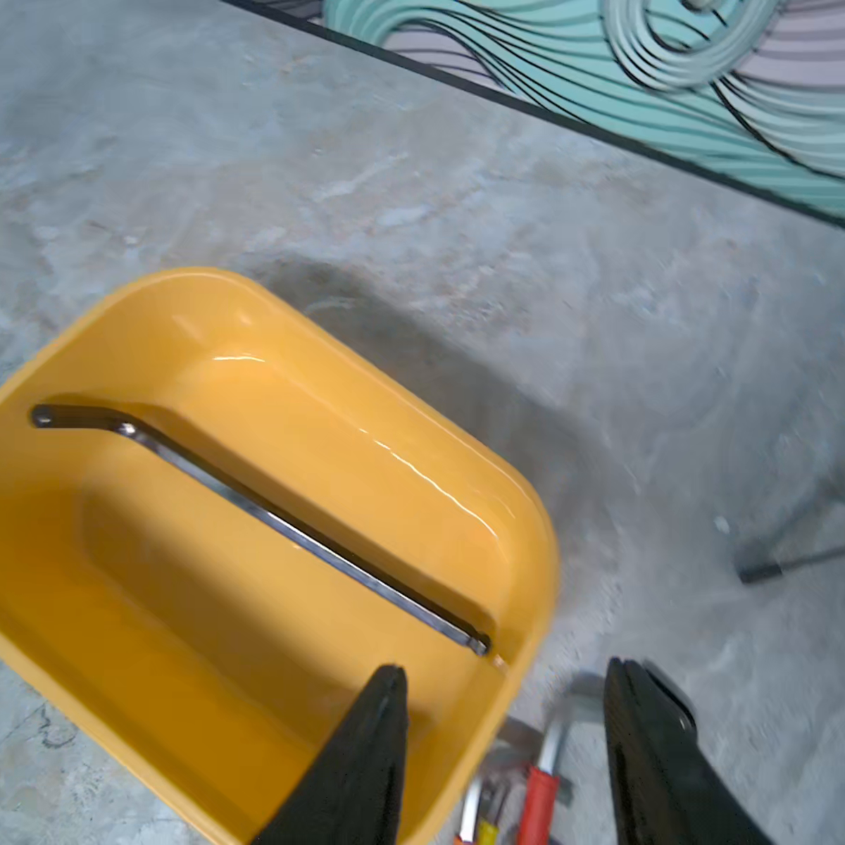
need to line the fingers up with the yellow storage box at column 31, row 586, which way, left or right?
left
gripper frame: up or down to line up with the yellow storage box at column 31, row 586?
down
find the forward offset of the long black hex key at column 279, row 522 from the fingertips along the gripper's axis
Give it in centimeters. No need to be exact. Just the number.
14
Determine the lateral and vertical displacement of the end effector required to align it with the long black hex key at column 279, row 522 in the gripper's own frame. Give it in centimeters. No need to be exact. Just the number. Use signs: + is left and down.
12, 7
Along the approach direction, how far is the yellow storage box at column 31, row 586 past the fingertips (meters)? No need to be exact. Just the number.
0.09
